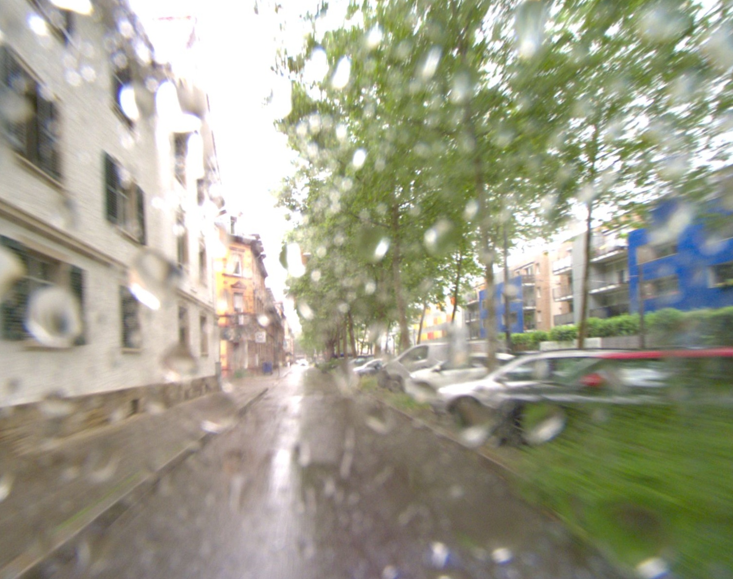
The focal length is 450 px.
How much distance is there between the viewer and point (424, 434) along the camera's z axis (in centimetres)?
809

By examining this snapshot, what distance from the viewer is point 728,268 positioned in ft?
106

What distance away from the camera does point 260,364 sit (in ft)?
120

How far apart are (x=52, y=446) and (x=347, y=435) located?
17.5 ft

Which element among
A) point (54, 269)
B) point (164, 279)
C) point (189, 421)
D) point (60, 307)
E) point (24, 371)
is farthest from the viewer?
point (164, 279)

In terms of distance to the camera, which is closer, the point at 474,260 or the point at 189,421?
the point at 189,421

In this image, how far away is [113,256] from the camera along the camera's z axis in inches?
398

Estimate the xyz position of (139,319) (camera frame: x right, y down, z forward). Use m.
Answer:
(-6.21, 0.79, 11.35)

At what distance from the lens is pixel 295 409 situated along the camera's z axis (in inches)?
548

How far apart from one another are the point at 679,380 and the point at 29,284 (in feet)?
30.1

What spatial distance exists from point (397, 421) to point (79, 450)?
6.41m

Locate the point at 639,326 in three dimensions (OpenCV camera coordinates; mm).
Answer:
(18365, 2896, 33726)

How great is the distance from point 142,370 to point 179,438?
13.1ft

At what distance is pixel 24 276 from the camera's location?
687 cm

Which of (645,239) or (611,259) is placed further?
(611,259)

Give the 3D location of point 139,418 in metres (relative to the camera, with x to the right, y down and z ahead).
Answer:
(-5.95, 3.32, 10.49)

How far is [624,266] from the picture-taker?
46.0 metres

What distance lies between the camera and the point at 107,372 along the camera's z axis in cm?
911

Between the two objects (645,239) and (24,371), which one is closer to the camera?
(24,371)

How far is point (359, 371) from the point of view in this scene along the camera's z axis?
2444 cm

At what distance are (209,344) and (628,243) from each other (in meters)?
36.1

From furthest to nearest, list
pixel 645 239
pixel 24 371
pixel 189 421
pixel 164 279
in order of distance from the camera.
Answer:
1. pixel 645 239
2. pixel 164 279
3. pixel 189 421
4. pixel 24 371

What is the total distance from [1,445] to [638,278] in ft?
137
